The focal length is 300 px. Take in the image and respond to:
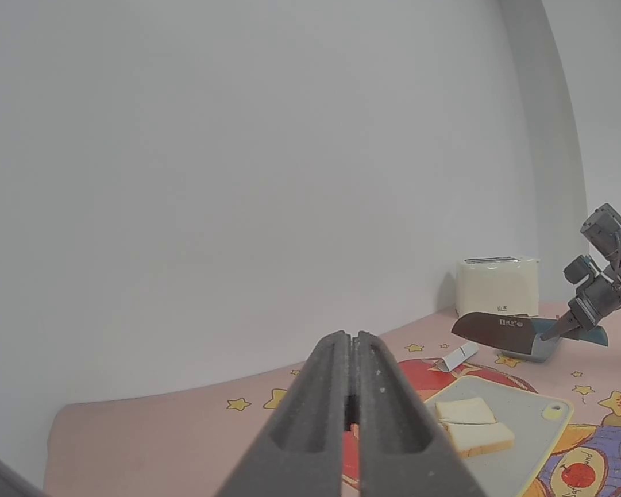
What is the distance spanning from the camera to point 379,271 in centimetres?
73.7

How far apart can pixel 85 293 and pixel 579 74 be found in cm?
201.1

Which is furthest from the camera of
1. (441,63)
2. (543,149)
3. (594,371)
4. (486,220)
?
(543,149)

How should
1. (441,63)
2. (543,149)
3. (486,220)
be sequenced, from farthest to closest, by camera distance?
(543,149) → (486,220) → (441,63)

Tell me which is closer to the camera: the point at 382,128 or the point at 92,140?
the point at 92,140

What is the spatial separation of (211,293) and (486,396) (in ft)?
1.565

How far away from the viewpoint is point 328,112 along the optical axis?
24.98 inches

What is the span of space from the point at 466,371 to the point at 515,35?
6.918 feet

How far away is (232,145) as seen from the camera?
1.719 feet

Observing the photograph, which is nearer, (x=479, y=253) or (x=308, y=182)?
(x=308, y=182)

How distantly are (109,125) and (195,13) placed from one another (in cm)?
27.2

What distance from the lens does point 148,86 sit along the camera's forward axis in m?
0.432

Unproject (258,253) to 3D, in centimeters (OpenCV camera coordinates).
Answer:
(-9.7, 1.0, 56.7)

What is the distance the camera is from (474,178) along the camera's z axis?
3.290ft

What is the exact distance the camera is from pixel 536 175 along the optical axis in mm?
1436

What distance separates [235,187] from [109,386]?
40.0 centimetres

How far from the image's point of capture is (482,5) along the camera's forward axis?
117.9 cm

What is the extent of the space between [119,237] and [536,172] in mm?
1953

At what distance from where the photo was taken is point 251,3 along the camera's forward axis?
0.507 meters

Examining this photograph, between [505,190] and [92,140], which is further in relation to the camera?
[505,190]

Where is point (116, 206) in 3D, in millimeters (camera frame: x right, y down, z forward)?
(-305, -54, 432)

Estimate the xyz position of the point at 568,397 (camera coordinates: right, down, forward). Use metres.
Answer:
(0.374, 0.250, 0.344)

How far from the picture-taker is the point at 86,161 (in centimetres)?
39.9
